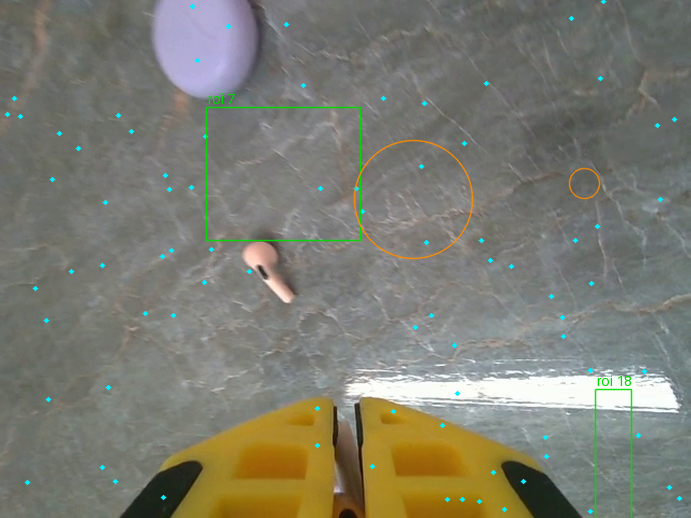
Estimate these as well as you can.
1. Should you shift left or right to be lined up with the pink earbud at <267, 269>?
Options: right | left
left
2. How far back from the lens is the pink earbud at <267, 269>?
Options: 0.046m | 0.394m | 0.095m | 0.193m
0.193m
